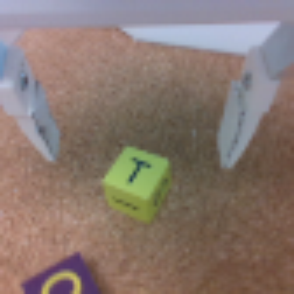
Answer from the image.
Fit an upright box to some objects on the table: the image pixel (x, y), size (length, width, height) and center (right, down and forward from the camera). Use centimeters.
- yellow-green letter cube: [138, 183], [4.8, 3.6, 3.6], [-0.3, 2.3, 26.4] cm

